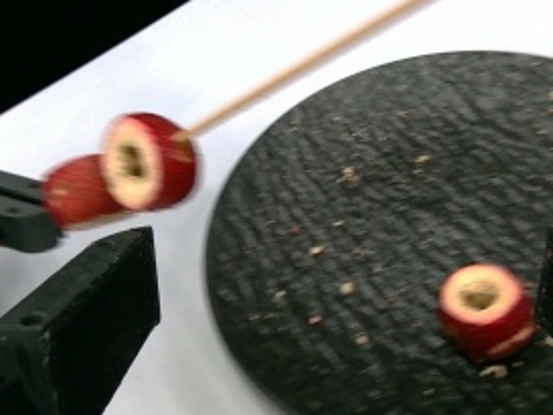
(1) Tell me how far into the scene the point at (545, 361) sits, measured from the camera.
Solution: Approximately 13.7cm.
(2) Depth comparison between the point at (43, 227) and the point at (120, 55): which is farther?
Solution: The point at (120, 55) is further away.
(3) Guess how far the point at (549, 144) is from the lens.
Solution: The depth is 19.0cm.
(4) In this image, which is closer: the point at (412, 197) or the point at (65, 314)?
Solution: The point at (65, 314).
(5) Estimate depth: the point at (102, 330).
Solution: 7.2cm.
